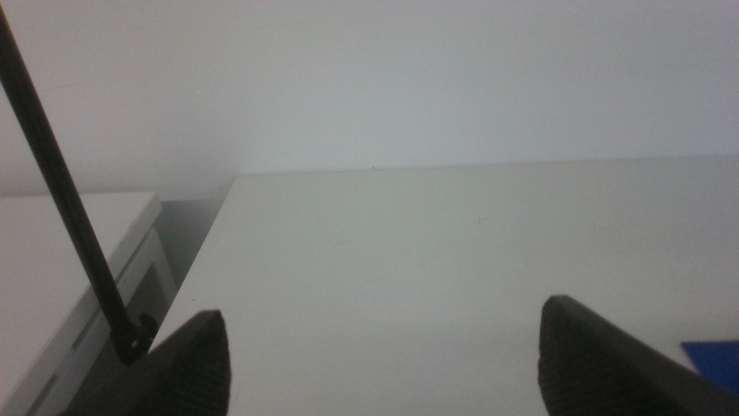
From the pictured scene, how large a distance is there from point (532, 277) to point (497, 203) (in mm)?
138

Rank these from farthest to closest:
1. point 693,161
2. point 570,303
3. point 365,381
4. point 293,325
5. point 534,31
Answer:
point 693,161 > point 534,31 > point 293,325 > point 365,381 > point 570,303

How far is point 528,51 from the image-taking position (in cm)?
57.6

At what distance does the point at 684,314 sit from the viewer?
1.379 ft

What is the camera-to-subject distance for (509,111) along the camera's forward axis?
0.61 meters

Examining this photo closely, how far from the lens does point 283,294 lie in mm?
468

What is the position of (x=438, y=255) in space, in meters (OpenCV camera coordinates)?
(0.067, 0.046, 0.508)

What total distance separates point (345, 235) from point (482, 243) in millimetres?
140

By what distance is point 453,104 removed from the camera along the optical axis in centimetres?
61.2

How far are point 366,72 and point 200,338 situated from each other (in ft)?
1.73

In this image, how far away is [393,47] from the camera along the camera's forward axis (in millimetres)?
582

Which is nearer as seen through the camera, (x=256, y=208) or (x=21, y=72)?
(x=21, y=72)

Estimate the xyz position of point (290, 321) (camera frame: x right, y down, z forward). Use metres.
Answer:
(-0.066, 0.095, 0.437)

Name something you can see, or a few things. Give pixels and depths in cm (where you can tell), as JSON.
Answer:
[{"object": "mat", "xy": [714, 361], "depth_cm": 37.4}, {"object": "black cable", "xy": [64, 198]}]

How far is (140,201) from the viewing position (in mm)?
642

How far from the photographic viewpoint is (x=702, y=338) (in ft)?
1.30

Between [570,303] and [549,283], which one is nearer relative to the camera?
[570,303]

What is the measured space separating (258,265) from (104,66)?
308 millimetres
